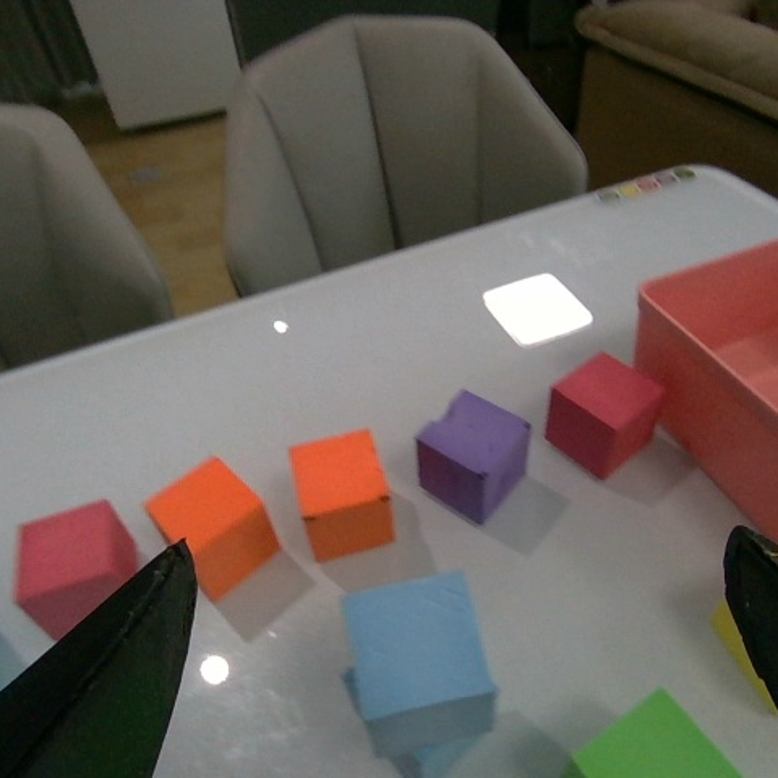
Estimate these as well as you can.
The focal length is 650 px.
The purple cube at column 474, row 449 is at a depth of 43.9 cm.
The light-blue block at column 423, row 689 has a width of 6.1 cm.
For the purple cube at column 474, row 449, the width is 7.9 cm.
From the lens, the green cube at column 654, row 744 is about 30.2 cm away.
